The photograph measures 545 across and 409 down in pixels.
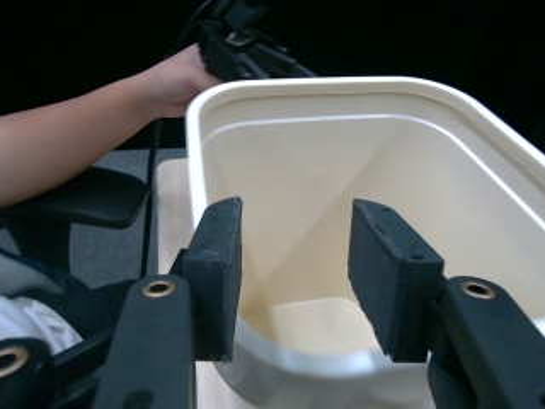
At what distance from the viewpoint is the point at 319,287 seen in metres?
0.371

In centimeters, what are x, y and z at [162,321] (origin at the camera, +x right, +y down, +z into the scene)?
(-1.8, 1.9, 6.1)

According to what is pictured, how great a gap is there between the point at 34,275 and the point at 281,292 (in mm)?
336

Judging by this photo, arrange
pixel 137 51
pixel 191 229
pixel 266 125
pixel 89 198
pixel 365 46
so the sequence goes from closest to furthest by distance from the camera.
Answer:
pixel 266 125, pixel 89 198, pixel 191 229, pixel 137 51, pixel 365 46

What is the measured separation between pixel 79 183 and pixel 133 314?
486 millimetres

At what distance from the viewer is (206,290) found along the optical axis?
2.93 inches

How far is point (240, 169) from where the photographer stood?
250 millimetres

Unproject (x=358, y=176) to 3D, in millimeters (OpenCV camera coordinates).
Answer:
(64, -21, 279)

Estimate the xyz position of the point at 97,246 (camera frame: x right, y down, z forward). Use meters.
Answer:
(-0.602, 0.144, 1.260)

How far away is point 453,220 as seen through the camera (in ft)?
0.793

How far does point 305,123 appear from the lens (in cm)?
24.1

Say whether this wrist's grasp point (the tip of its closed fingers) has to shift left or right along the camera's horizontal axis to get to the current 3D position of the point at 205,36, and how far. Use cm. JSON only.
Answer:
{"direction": "left", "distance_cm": 7.5}

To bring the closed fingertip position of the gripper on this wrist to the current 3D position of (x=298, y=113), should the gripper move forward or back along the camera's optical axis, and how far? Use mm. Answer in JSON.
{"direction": "forward", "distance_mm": 126}

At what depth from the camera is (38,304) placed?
45.4 centimetres

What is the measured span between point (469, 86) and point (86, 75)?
1.568 meters

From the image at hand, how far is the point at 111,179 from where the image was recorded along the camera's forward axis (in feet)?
1.628

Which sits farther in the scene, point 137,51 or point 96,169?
point 137,51

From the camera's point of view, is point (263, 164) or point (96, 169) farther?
point (96, 169)

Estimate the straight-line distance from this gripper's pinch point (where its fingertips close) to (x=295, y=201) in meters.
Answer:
0.171

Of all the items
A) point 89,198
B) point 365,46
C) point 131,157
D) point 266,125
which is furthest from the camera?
point 131,157

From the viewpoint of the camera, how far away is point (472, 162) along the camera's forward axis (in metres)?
0.227

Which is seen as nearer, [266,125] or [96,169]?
[266,125]

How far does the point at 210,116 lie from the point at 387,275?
0.540 feet

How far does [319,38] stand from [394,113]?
49.57 inches

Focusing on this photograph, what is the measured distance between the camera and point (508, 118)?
1.570m

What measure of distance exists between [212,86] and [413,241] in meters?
0.369

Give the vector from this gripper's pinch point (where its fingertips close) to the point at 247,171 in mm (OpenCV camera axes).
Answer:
(-23, -29, 140)
